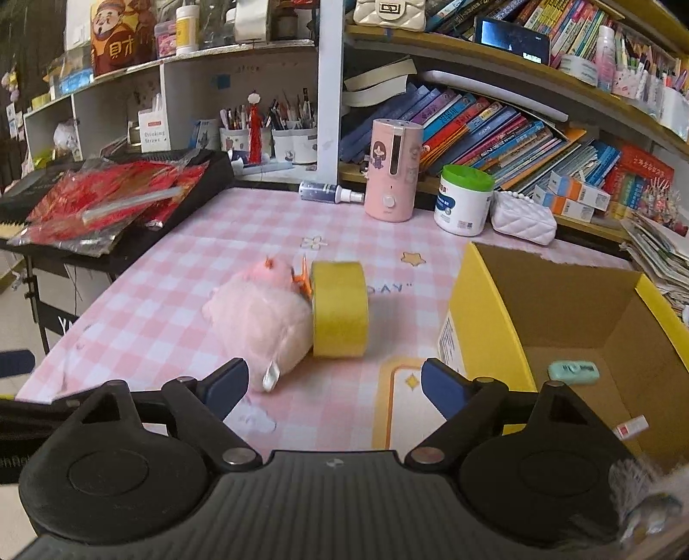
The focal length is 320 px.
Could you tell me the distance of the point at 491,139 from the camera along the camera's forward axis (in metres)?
0.539

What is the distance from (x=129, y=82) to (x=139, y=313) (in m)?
0.974

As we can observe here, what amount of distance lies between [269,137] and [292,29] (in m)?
0.289

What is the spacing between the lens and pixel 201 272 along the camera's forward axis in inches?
15.35

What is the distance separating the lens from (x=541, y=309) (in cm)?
27.1

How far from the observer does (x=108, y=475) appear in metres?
0.041

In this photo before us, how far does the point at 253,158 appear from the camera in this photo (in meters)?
0.580

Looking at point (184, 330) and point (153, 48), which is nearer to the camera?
point (184, 330)

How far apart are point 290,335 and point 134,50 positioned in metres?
0.835

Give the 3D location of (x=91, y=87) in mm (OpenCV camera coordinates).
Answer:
(-736, -608, 634)

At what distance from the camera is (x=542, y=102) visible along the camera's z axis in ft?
1.617

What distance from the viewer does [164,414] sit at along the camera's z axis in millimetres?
75

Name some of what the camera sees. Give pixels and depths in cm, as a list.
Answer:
- open yellow cardboard box (487,310): 19.7 cm
- pink plush pig (259,317): 23.2 cm
- pink checked tablecloth (181,267): 39.7 cm

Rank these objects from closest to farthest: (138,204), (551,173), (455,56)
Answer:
(138,204)
(455,56)
(551,173)

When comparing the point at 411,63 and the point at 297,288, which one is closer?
the point at 297,288

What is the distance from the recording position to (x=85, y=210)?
42.2 cm

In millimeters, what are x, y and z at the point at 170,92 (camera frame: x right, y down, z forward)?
(-385, -462, 598)

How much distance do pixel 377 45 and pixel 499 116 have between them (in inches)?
10.80
